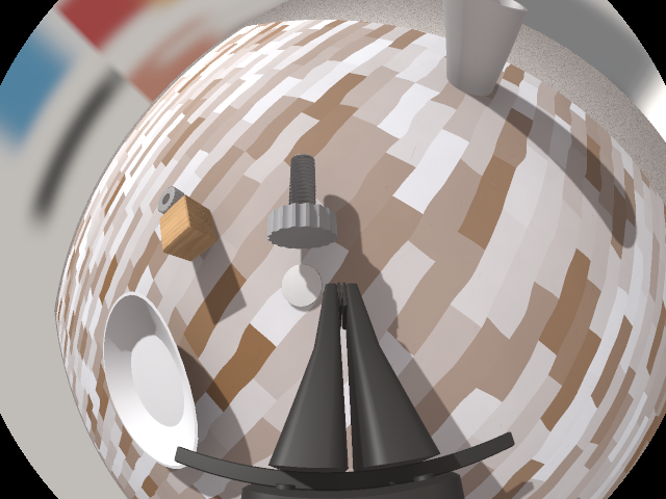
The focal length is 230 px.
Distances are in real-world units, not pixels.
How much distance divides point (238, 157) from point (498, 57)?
236 mm

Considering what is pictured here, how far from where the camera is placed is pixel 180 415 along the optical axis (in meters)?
0.128

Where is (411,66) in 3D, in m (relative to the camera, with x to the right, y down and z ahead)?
(0.079, -0.185, 0.172)

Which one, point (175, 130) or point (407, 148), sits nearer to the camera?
point (407, 148)

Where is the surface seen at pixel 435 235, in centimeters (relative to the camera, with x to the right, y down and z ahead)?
(6.1, -0.8, 12.8)

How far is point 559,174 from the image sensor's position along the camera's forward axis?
0.114 metres

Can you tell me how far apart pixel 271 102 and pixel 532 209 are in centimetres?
24.7

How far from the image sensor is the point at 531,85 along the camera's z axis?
138mm

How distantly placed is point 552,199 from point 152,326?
336mm

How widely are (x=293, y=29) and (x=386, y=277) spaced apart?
413 millimetres

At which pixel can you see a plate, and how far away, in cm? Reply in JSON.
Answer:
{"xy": [148, 379], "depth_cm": 14.3}

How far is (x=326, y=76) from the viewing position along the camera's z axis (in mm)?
190

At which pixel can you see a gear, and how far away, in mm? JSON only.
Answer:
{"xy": [174, 198], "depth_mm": 172}

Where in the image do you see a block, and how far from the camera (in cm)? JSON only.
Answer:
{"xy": [186, 229], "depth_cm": 13.3}

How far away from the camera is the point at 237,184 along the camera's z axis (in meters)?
0.173

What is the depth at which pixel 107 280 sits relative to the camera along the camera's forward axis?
0.199 m

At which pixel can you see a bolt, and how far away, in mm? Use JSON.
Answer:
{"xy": [305, 217], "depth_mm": 108}

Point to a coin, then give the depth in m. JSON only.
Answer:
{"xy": [302, 285], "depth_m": 0.136}

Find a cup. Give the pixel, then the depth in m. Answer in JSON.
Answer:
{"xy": [474, 48], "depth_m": 0.102}

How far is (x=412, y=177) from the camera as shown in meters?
0.140

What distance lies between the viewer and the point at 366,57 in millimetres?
188

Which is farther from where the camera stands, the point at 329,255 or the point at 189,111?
the point at 189,111

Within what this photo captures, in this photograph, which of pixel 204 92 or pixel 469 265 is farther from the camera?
pixel 204 92
